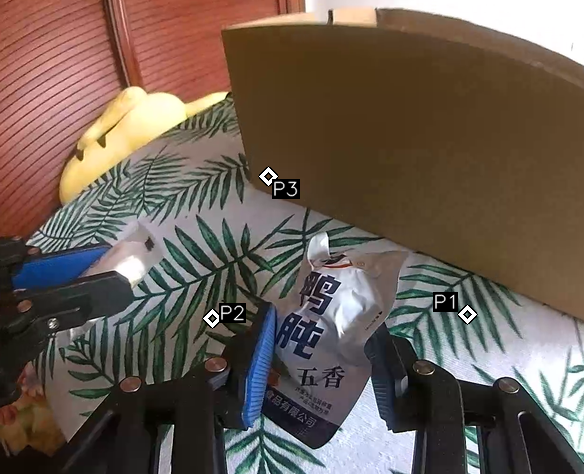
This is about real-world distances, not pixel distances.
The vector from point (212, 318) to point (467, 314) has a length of 0.136 metres.
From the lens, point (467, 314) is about 0.129 metres away.
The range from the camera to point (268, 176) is 0.197 metres.
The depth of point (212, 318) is 0.148 metres.
